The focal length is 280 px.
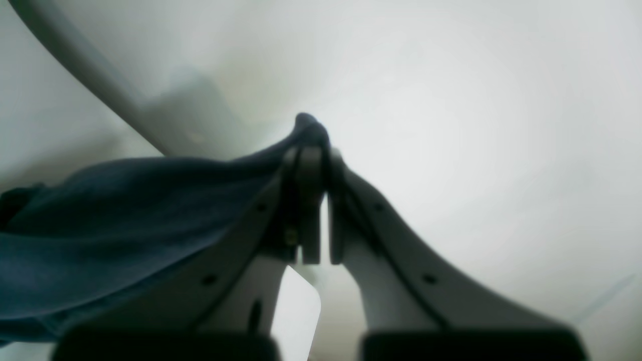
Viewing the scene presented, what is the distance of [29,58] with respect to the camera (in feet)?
1.393

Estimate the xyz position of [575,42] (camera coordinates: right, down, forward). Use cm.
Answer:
(35.1, -19.1, 37.5)

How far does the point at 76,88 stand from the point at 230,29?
28.7 cm

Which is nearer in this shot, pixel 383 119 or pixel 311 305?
pixel 383 119

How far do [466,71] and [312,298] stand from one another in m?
0.616

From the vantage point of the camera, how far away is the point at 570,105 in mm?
417

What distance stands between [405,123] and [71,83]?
0.575 meters

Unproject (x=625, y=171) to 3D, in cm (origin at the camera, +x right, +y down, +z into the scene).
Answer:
(51.0, -1.6, 45.3)

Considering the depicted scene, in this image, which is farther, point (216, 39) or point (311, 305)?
point (311, 305)

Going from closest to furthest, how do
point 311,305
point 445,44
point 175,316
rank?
point 175,316 → point 445,44 → point 311,305

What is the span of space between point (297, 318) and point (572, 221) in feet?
2.018

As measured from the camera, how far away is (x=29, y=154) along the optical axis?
40.9 cm

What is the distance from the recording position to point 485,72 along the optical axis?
41.5cm

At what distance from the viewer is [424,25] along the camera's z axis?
15.63 inches

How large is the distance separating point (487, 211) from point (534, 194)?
84 mm

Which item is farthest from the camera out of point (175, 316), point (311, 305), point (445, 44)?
point (311, 305)

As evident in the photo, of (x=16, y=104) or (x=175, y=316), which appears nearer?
(x=175, y=316)

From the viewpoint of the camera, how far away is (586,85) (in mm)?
399

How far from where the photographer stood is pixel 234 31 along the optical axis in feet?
1.468

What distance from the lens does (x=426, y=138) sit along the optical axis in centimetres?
48.6

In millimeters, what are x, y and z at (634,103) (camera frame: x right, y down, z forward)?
(465, -115, 399)

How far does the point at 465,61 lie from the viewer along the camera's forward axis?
0.412m

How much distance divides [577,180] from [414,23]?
395 mm
